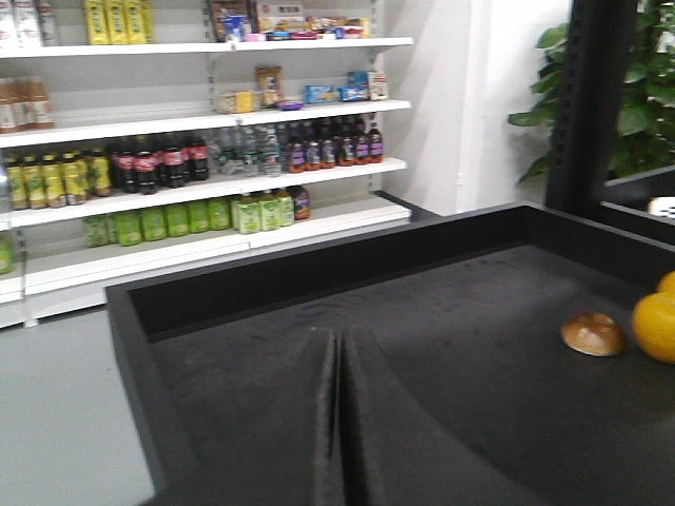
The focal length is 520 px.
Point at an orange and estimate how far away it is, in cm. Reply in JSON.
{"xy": [655, 310], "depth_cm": 60.7}
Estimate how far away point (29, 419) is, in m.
1.554
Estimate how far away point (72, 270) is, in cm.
215.5
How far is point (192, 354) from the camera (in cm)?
65.5
